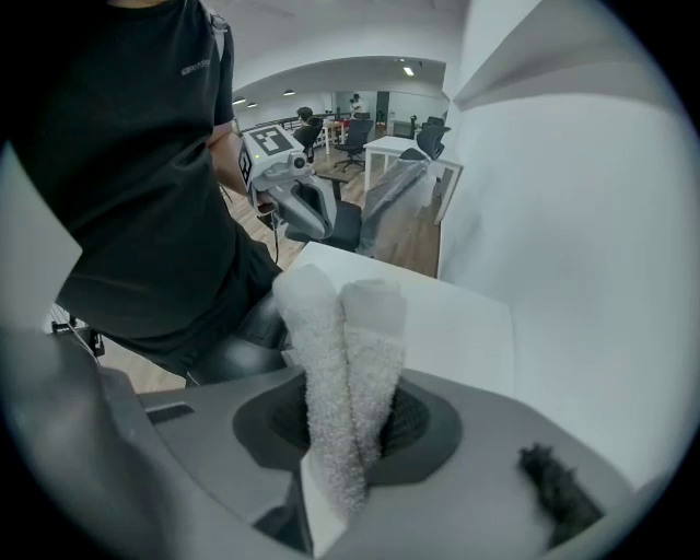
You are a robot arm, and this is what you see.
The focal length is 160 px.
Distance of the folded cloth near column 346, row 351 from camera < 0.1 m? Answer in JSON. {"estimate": true}
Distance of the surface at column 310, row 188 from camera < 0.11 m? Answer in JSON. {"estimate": false}
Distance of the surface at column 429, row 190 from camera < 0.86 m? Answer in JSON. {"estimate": true}
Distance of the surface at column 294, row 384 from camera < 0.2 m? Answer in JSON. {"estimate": true}
